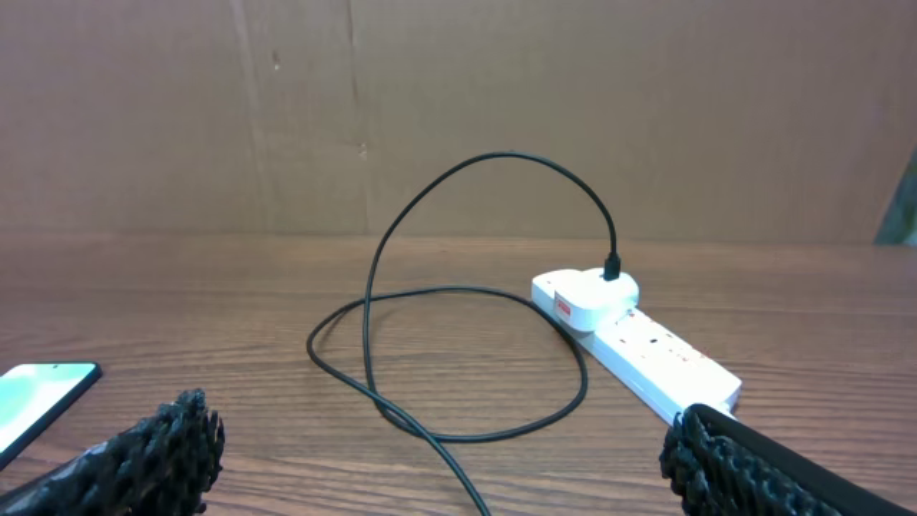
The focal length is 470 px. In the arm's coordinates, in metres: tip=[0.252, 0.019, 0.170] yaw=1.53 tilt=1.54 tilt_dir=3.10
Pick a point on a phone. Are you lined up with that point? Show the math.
Phone: pixel (43, 387)
Going straight down, the gripper lands: below the image
Gap right in the image ~ -0.332 m
Gap up in the image ~ 0.210 m
Image right, in the arm's axes = (cos(yaw), sin(yaw)) = (cos(1.53), sin(1.53)) = (0.041, 0.999)
Image up, in the arm's axes = (-sin(yaw), cos(yaw)) = (-0.999, 0.041)
Move = gap right * image right + gap up * image up = -0.332 * (0.041, 0.999) + 0.210 * (-0.999, 0.041) = (-0.223, -0.323) m
New position = tip + move = (0.252, 0.019) + (-0.223, -0.323) = (0.029, -0.304) m
Length of the move = sqrt((-0.223)**2 + (-0.323)**2) = 0.393 m
Lined up (within 0.02 m)? 0.393 >= 0.02, so no
